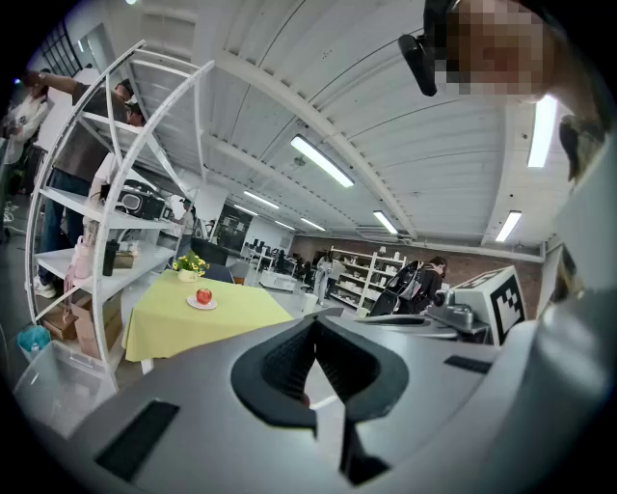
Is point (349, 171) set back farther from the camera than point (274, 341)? Yes
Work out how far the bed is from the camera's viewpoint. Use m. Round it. I can't see the bed here.
